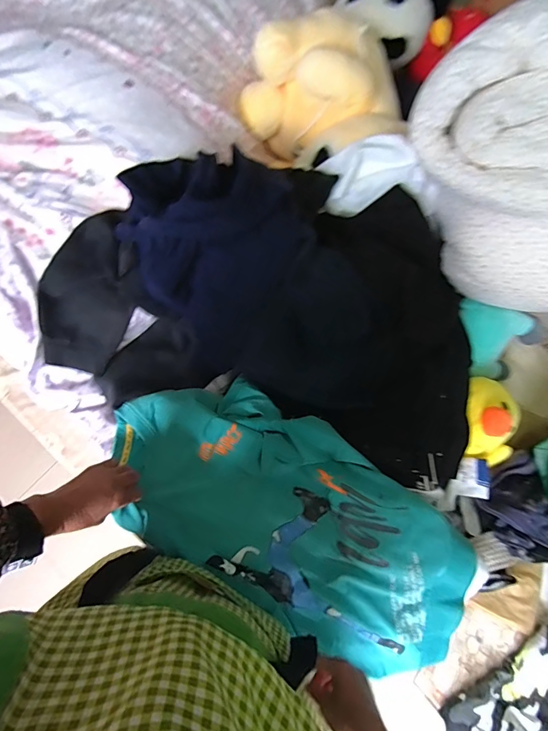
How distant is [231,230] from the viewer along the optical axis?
522 mm

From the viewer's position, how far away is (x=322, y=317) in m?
0.621

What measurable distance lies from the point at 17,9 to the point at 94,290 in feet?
1.875

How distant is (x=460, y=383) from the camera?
0.639 m

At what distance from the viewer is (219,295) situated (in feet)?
1.967

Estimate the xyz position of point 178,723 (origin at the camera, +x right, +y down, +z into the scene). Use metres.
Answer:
(-0.043, 0.164, 0.181)

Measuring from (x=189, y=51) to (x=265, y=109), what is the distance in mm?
167

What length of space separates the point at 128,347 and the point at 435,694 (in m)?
0.803

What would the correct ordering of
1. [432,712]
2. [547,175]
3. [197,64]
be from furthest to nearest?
[197,64], [432,712], [547,175]

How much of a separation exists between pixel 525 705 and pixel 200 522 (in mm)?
584

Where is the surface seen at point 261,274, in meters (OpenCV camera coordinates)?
(-0.018, -0.131, 0.567)

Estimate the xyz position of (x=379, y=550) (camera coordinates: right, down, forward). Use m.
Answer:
(0.165, 0.288, 0.615)

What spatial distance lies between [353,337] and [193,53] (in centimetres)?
61.5

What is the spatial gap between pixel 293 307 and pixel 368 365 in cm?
15.1

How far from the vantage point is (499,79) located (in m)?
0.544

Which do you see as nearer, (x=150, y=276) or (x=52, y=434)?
(x=150, y=276)

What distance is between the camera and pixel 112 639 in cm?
24.2

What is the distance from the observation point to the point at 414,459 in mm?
621

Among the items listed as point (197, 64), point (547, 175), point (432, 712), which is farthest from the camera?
point (197, 64)

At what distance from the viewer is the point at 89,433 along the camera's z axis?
0.738 meters

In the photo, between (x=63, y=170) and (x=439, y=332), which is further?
(x=63, y=170)

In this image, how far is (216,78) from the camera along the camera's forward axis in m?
0.759

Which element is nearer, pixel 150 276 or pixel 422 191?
pixel 150 276
